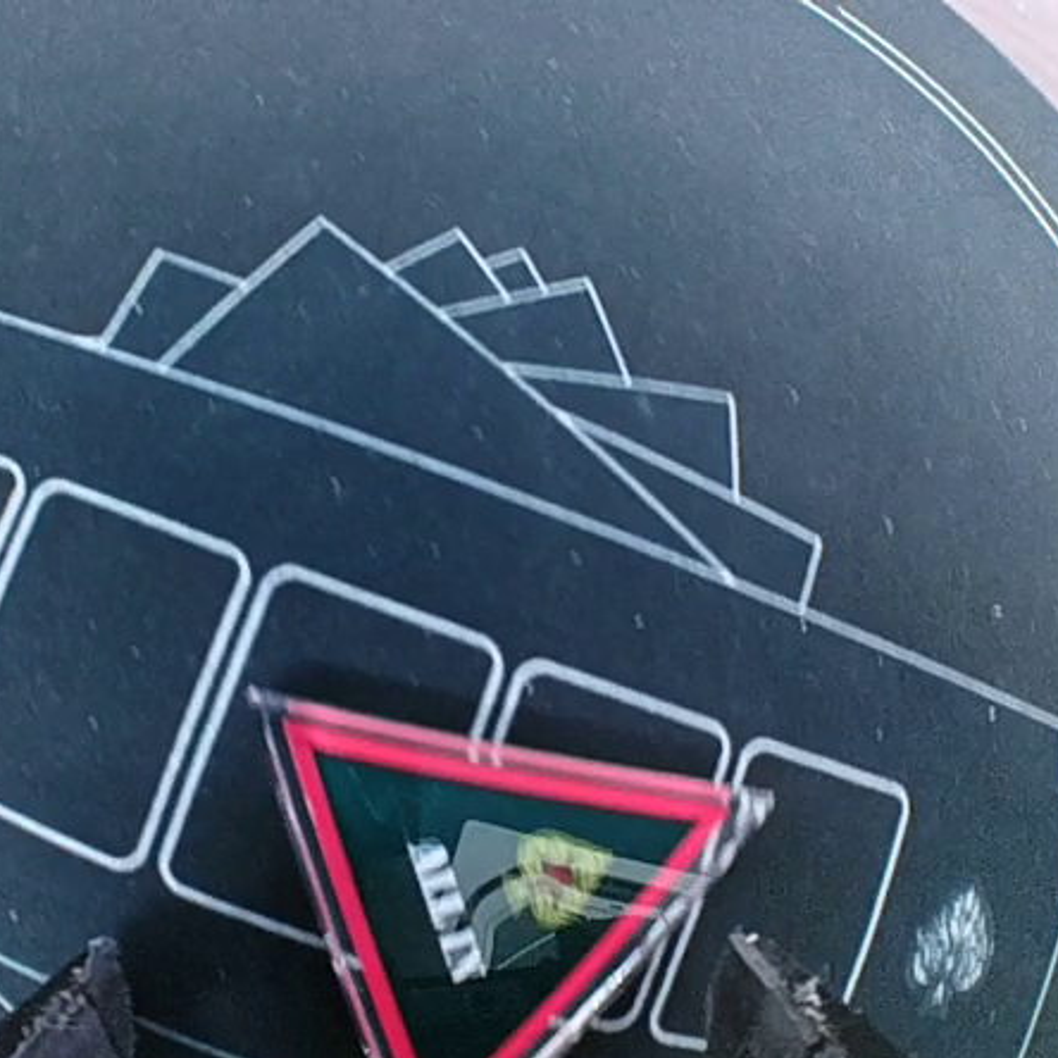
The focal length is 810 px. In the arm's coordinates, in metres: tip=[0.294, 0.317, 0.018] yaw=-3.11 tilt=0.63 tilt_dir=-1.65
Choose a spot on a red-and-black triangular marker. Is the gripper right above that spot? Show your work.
Red-and-black triangular marker: pixel (494, 882)
Where the gripper would land: (427, 995)
Error right in the picture ≈ 0.009 m
Error up in the picture ≈ 0.015 m
Picture right, in the arm's axes = (cos(yaw), sin(yaw)) = (cos(-3.11), sin(-3.11)) = (-1.000, -0.032)
Picture up, in the arm's axes = (-sin(yaw), cos(yaw)) = (0.032, -1.000)
Move = error right * picture right + error up * picture up = 0.009 * (-1.000, -0.032) + 0.015 * (0.032, -1.000) = (-0.009, -0.015) m
Goal = tip + move = (0.294, 0.317) + (-0.009, -0.015) = (0.285, 0.302) m
Distance to move = sqrt((-0.009)^2 + (-0.015)^2) = 0.017 m
Lined up (within 0.02 m)? 0.017 < 0.02, so yes
